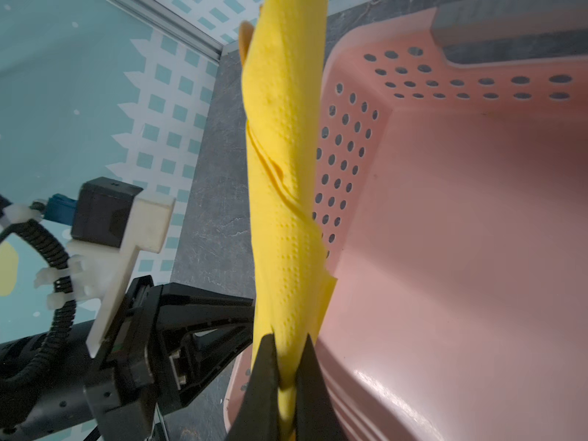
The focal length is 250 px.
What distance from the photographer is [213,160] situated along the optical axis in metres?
0.474

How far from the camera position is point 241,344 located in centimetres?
19.4

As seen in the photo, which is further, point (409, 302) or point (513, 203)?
point (409, 302)

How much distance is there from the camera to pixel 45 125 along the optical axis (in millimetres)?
428

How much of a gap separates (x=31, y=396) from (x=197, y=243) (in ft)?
1.153

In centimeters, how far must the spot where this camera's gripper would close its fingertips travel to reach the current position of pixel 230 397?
15.2

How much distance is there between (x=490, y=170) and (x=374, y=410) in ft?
0.624

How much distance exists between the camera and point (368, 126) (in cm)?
20.6

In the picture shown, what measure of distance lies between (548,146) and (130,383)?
0.271 m

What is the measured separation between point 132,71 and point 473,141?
1.966ft

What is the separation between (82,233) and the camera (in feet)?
0.450

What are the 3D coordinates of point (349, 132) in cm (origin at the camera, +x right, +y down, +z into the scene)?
(4.4, -6.6, 19.6)

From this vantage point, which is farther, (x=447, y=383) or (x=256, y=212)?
(x=447, y=383)

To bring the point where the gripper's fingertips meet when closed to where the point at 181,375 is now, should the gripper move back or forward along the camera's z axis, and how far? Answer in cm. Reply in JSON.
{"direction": "forward", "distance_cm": 7.7}

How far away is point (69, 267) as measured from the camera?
140 mm

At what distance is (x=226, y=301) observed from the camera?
193 millimetres

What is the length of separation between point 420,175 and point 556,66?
0.294 ft

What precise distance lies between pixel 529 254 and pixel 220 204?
39.7 centimetres

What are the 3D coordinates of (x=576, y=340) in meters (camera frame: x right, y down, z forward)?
(0.146, 0.058, 0.134)

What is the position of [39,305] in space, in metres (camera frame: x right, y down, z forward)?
(-0.525, 0.163, 0.501)

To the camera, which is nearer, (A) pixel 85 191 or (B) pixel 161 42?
(A) pixel 85 191

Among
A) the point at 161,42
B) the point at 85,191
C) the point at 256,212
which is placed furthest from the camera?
the point at 161,42

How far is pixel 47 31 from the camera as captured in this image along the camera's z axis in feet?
1.300

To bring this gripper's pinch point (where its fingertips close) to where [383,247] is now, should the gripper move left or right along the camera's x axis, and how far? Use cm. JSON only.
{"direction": "right", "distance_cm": 7.8}

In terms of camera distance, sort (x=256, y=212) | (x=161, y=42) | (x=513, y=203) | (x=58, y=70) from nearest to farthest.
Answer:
(x=256, y=212), (x=513, y=203), (x=58, y=70), (x=161, y=42)

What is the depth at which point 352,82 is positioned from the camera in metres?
0.177

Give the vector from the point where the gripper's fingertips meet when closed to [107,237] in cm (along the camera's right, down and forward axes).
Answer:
(-10.4, -3.8, 4.3)
